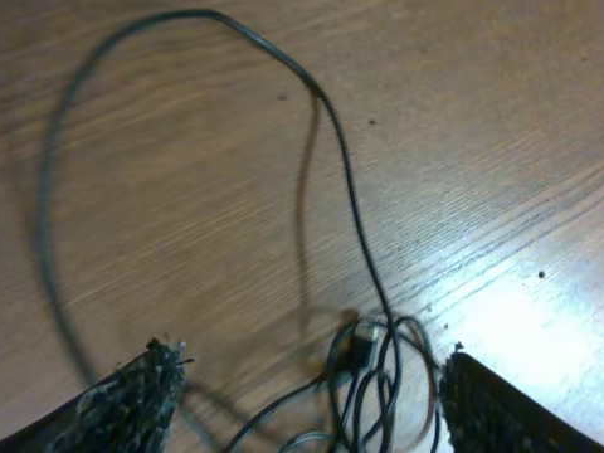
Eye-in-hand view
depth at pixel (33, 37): 17.5 cm
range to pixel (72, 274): 18.0 cm
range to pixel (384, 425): 23.0 cm
